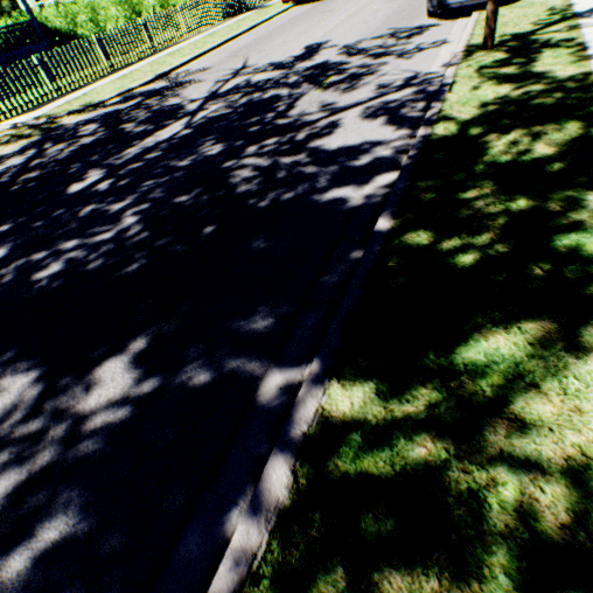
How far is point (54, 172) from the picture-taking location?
691cm

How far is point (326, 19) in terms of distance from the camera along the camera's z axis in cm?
1326

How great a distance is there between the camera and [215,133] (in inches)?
265

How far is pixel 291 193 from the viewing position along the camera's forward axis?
15.4 ft

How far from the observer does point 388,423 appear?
90.5 inches

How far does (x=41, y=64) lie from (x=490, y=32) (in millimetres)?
12974

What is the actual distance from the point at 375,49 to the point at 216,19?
1330 cm

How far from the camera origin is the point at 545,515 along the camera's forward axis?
185 centimetres

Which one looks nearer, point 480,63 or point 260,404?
point 260,404

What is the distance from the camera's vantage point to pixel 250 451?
2473mm

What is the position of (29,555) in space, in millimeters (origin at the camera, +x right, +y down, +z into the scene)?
(-1565, 1506, 2295)

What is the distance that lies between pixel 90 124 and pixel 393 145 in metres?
7.79

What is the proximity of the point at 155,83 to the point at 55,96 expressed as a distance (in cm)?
394

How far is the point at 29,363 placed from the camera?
3414 mm

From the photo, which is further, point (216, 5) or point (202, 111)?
point (216, 5)

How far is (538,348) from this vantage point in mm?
2439

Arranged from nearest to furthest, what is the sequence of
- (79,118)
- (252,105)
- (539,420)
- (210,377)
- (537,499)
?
(537,499) → (539,420) → (210,377) → (252,105) → (79,118)

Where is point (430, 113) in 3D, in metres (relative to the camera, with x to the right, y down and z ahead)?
(1.96, -2.69, 5.30)

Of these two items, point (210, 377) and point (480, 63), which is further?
point (480, 63)

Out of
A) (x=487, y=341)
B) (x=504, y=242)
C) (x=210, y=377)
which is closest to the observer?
(x=487, y=341)

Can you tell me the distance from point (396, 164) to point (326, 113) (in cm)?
241

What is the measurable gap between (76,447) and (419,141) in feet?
16.0

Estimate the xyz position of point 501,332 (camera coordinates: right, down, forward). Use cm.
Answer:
(140, 23, 258)
